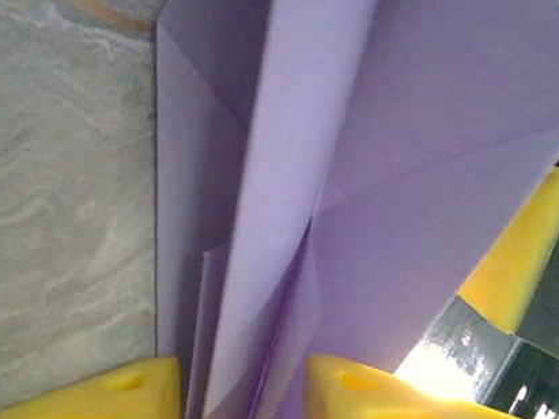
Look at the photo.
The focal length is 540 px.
Sideways distance, fingertips to the lavender-purple folded paper plane located at (389,61)? No need to be exact. Tell me briefly.
Just about 2 cm to the right.
In the wrist camera's image, what's the vertical gap between the lavender-purple folded paper plane located at (389,61) and the gripper's pointing direction? No need to be exact. Tell me briefly.
It's 5 cm up.
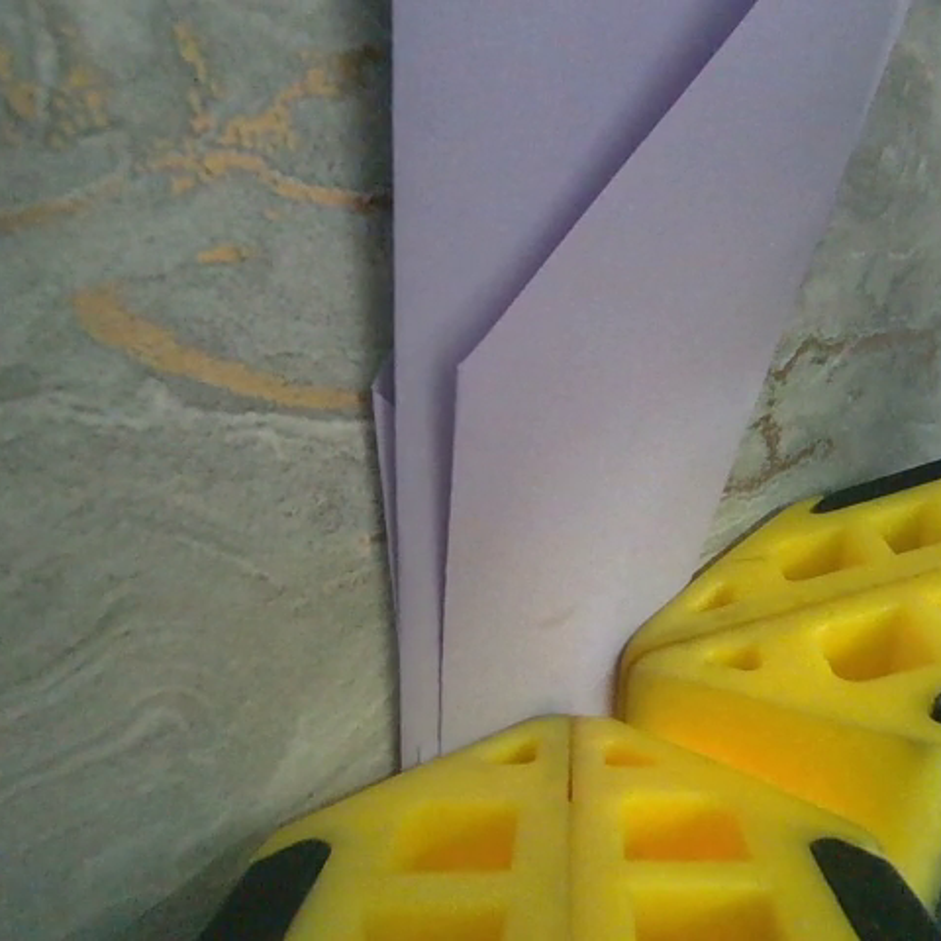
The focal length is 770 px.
In the wrist camera's image, what's the vertical gap between the paper plane located at (565,395) and the gripper's pointing direction? No need to be exact. Tell me briefly.
It's 4 cm up.
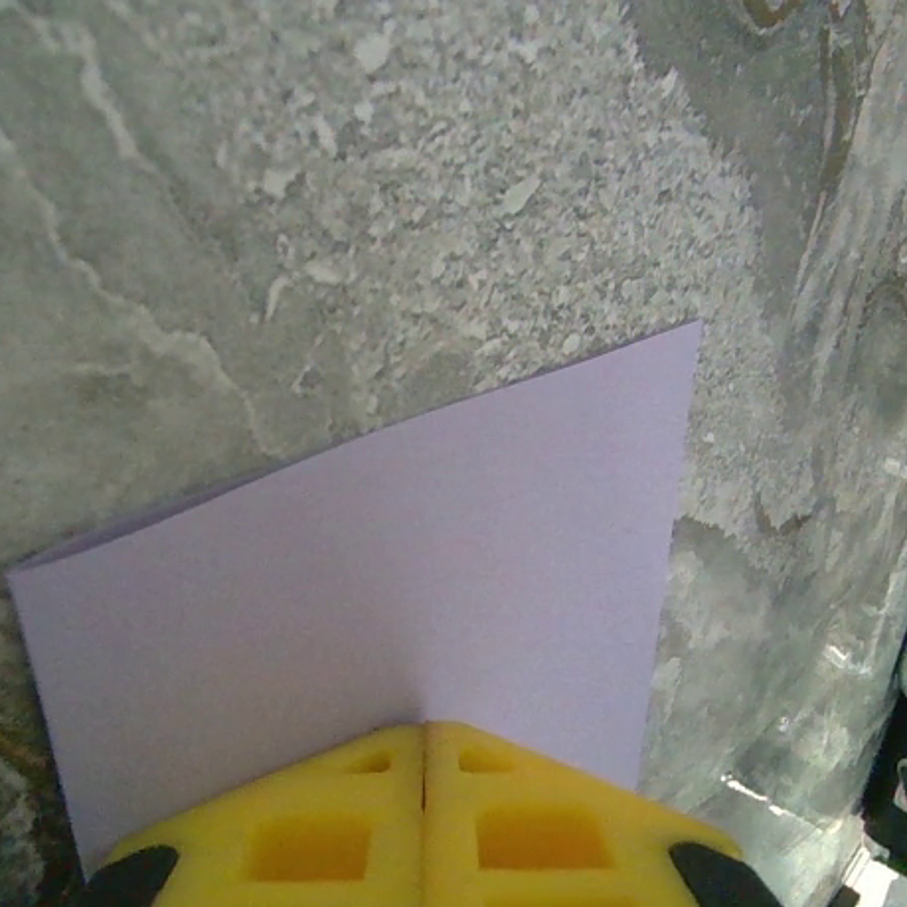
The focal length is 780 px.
In the wrist camera's image, what's the vertical gap between the paper sheet located at (378,576) and the gripper's pointing direction? No need to be exact. Tell me briefly.
It's 3 cm up.
